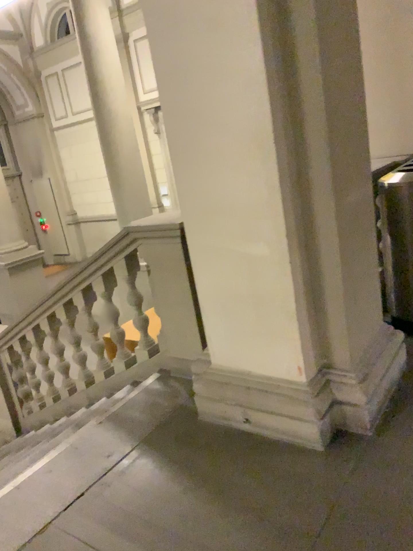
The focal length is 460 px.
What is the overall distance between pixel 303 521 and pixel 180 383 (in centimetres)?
130

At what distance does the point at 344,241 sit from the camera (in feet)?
6.70

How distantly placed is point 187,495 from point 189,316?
105 cm

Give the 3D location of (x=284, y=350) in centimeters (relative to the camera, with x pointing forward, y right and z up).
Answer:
(211, 36, -37)

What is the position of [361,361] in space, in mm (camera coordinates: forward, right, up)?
(2186, 742, -438)

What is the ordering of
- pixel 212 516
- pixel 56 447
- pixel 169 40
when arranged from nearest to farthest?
pixel 212 516 < pixel 169 40 < pixel 56 447

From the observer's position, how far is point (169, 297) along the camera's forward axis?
2.83 m

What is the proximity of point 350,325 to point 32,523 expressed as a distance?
1614 millimetres

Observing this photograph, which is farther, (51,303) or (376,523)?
(51,303)

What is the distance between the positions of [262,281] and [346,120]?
80 centimetres

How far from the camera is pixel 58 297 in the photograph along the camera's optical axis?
3.60 m

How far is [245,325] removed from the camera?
2199mm

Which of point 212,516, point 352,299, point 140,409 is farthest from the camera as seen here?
point 140,409

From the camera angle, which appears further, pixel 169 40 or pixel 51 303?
pixel 51 303

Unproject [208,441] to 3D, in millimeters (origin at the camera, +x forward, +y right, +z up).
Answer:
(2250, 16, -841)

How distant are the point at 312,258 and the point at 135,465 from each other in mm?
1271

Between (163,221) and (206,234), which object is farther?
(163,221)

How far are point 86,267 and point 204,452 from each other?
1.64 m

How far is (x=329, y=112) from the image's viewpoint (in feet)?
6.16

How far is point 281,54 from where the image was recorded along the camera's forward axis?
1851mm

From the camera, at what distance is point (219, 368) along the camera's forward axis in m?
2.39

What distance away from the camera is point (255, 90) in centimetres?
180

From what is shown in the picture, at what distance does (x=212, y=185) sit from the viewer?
80.8 inches
